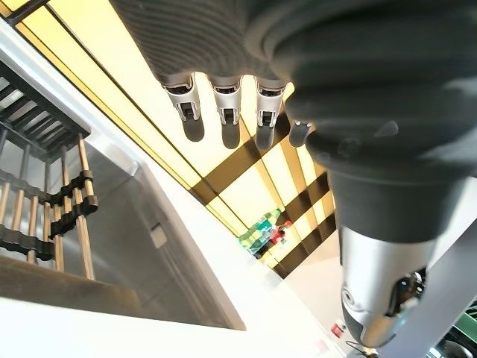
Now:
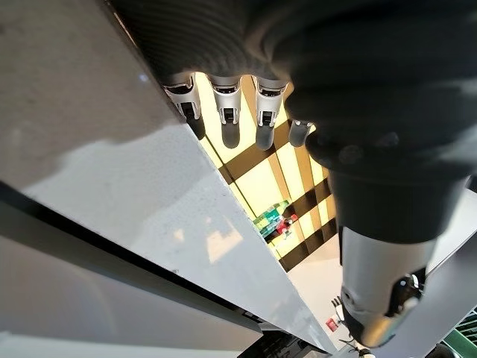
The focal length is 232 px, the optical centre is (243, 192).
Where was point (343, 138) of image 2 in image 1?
on the gripper
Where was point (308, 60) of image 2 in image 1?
on the gripper
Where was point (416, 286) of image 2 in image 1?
on the gripper
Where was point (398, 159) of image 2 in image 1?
on the gripper
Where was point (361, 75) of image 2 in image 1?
on the gripper
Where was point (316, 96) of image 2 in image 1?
on the gripper
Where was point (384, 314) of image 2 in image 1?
on the gripper
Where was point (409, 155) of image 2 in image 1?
on the gripper
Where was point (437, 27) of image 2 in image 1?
on the gripper
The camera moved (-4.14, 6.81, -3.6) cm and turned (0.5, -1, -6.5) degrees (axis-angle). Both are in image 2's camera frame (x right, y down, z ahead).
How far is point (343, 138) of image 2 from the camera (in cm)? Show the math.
Match in image 1: it moves with the camera, so can't triangulate
Depth ≈ 6.9 cm
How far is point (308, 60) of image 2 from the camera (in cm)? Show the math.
Match in image 1: it moves with the camera, so can't triangulate
Depth ≈ 6.0 cm
